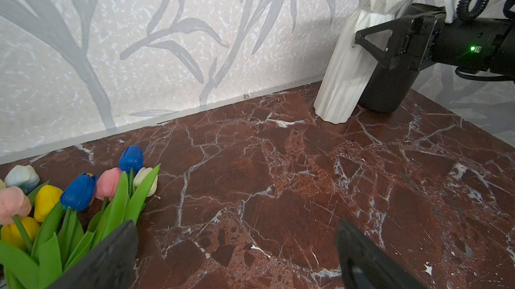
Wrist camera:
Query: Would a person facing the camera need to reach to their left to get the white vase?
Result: yes
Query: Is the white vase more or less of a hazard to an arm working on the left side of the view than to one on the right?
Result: less
